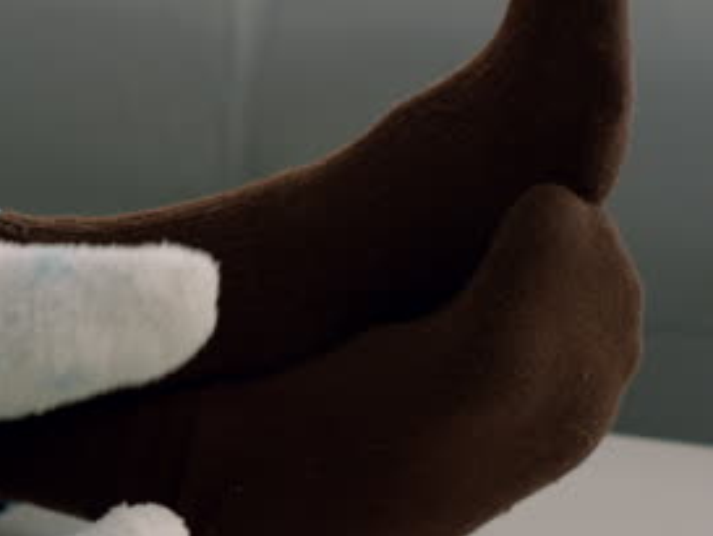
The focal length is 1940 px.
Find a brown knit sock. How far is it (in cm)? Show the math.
Location: (364, 435)
Endpoints: (3, 492), (635, 320)
Span in pixels = sqrt((635 - 3)^2 + (492 - 320)^2) = 655 px
Actual span: about 27.9 cm
Distance = focal length * actual span / span in pixels = 1940 * 27.9 / 655 = 82.6 cm
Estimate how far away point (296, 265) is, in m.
0.855
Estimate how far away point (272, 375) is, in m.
0.864
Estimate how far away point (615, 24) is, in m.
0.823
